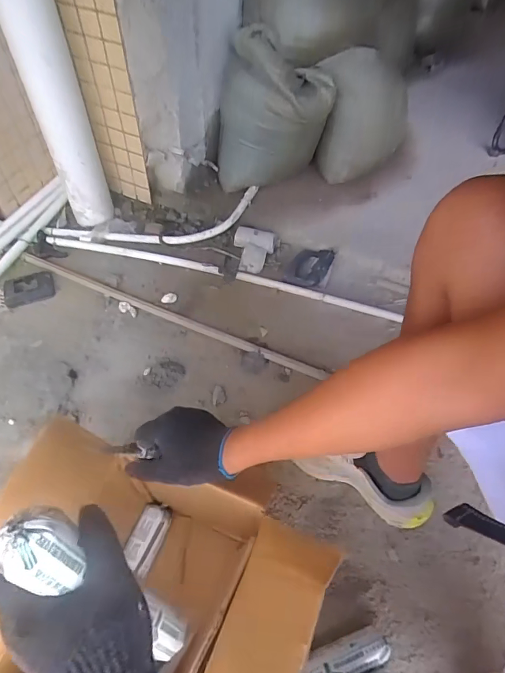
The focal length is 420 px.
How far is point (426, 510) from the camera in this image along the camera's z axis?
28.25 inches

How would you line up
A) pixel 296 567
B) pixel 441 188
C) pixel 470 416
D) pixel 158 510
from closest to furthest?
pixel 470 416
pixel 296 567
pixel 158 510
pixel 441 188

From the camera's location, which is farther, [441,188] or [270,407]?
[441,188]

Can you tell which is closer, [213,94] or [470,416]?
[470,416]

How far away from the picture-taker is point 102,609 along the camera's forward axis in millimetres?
288

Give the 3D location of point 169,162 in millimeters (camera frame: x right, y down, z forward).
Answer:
(-209, -438, 1059)

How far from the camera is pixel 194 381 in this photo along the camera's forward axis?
0.90 meters

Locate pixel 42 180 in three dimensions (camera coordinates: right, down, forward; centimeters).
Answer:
(-56.7, -42.4, 113.7)

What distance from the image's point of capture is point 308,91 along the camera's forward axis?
934 mm

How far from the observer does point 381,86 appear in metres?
1.07

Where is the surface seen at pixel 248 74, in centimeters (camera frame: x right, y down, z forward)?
(-1.0, -59.5, 95.1)

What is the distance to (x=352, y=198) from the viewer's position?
3.793ft

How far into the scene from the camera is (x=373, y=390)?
40.6 cm

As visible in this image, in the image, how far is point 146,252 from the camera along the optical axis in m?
1.09

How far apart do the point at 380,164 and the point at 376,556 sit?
980 mm

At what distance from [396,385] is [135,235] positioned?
0.89m

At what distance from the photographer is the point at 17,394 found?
84.9 centimetres

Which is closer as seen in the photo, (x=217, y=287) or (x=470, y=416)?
(x=470, y=416)

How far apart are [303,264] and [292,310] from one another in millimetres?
137

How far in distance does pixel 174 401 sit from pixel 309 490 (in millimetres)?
318

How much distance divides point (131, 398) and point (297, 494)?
1.254 ft

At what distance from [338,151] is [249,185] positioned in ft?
0.82

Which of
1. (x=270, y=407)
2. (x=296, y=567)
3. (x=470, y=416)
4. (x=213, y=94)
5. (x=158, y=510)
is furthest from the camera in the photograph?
(x=213, y=94)
